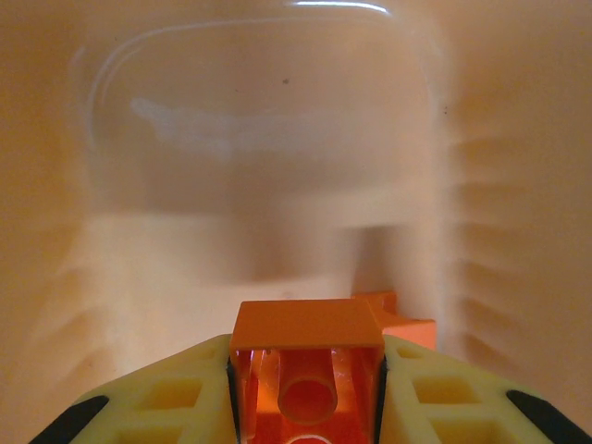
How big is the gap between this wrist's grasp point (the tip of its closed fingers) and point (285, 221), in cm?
5.5

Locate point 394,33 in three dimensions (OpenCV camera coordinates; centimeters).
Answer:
(3.4, -6.7, 12.6)

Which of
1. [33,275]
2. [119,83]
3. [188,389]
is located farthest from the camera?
[119,83]

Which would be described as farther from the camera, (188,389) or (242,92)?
(242,92)

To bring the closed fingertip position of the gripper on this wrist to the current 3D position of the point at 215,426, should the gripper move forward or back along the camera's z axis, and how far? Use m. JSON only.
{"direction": "back", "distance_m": 0.038}

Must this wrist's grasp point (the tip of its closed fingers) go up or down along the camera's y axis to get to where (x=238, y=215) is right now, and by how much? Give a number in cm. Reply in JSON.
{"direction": "up", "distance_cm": 3.7}

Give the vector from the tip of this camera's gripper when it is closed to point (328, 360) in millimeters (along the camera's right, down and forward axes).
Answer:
(5, -4, -13)

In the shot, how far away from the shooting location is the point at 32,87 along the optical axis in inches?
3.84

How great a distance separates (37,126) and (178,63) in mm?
47

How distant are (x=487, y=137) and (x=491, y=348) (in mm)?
79

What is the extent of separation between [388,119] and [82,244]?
0.381 ft

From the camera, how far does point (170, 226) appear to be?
13.0 cm

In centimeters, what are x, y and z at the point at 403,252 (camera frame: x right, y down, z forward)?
(4.1, 1.2, 14.2)

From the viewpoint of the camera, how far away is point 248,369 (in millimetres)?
79

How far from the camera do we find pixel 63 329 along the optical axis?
0.109m

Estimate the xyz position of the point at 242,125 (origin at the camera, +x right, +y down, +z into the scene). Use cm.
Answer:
(-2.0, -3.4, 12.7)

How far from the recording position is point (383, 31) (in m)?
0.126

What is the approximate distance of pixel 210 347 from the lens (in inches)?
3.27

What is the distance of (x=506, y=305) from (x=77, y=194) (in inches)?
5.96

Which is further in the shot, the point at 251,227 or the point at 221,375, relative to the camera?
the point at 251,227

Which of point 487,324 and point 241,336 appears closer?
point 241,336

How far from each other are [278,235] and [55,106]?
82 millimetres

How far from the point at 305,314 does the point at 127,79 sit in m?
0.097

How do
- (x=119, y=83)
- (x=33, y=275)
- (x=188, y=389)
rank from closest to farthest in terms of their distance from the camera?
(x=188, y=389), (x=33, y=275), (x=119, y=83)

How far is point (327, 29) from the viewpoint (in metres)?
0.124

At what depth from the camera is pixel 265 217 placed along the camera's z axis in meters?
0.134

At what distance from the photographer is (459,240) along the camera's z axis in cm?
14.1
